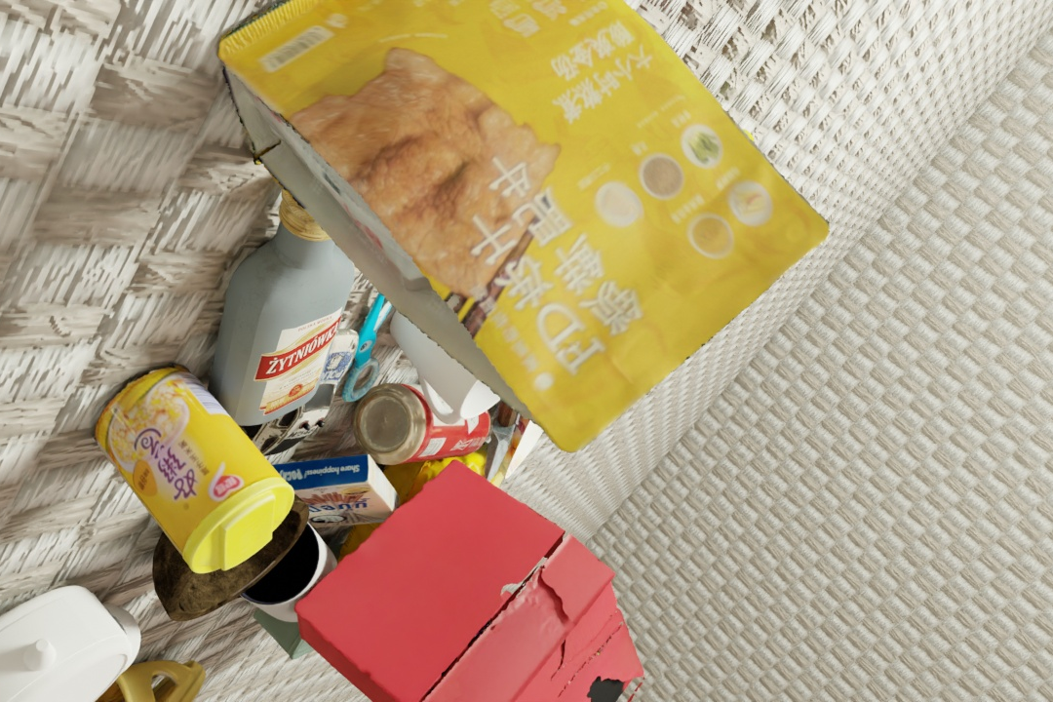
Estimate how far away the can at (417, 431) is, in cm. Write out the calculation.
Opposite edges: (354, 433), (490, 415)
Actual size ≈ 12.2 cm
Apparent size = sqrt((490 - 354)^2 + (433 - 415)^2) = 137 px
Focal length ≈ 890 px
Depth = focal length * actual size / apparent size = 890 * 12.2 / 137 = 79.3 cm
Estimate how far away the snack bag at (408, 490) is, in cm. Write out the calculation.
Opposite edges: (341, 545), (488, 458)
Actual size ≈ 18.2 cm
Apparent size = sqrt((488 - 341)^2 + (545 - 458)^2) = 171 px
Depth = focal length * actual size / apparent size = 890 * 18.2 / 171 = 94.7 cm
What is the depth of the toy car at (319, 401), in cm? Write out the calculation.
Opposite edges: (358, 337), (255, 445)
Actual size ≈ 10.2 cm
Apparent size = sqrt((358 - 255)^2 + (445 - 337)^2) = 149 px
Depth = focal length * actual size / apparent size = 890 * 10.2 / 149 = 60.9 cm
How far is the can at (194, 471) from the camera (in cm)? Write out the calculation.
Opposite edges: (121, 388), (259, 550)
Actual size ≈ 11.8 cm
Apparent size = sqrt((259 - 121)^2 + (550 - 388)^2) = 213 px
Depth = focal length * actual size / apparent size = 890 * 11.8 / 213 = 49.3 cm
